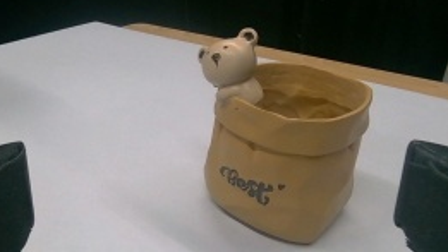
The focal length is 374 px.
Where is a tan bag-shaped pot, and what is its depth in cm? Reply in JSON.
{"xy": [282, 158], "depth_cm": 17.6}
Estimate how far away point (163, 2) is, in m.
1.530
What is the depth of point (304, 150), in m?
0.169
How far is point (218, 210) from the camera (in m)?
0.227
